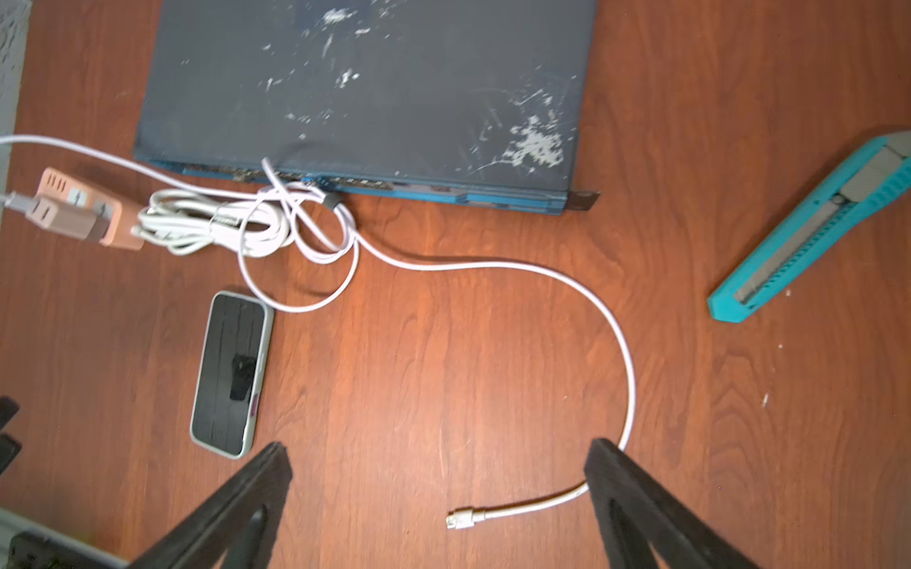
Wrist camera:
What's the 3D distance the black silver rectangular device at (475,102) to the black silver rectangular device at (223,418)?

roughly 366 mm

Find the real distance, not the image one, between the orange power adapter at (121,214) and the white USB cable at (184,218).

roughly 108 mm

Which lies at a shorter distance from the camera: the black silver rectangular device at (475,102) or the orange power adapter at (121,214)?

the black silver rectangular device

